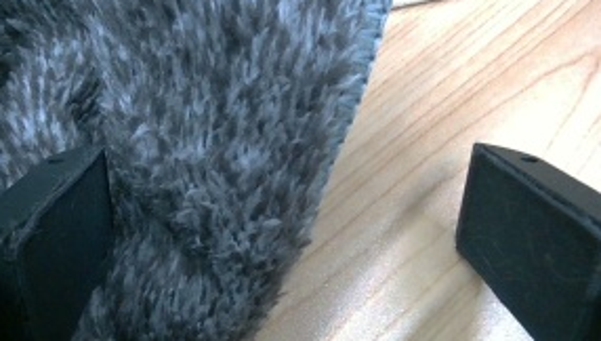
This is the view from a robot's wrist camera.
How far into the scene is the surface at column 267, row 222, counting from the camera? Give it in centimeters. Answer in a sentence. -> The camera sees the surface at column 267, row 222 at a depth of 7.7 centimeters.
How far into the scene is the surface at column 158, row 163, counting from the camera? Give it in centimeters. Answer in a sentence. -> The camera sees the surface at column 158, row 163 at a depth of 8.5 centimeters.
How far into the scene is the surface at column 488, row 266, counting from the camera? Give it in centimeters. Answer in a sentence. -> The camera sees the surface at column 488, row 266 at a depth of 10.1 centimeters.
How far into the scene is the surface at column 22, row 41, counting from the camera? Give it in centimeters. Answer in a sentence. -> The camera sees the surface at column 22, row 41 at a depth of 10.9 centimeters.
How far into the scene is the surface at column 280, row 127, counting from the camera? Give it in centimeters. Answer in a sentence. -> The camera sees the surface at column 280, row 127 at a depth of 7.2 centimeters.
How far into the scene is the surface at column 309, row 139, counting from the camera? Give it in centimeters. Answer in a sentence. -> The camera sees the surface at column 309, row 139 at a depth of 7.3 centimeters.
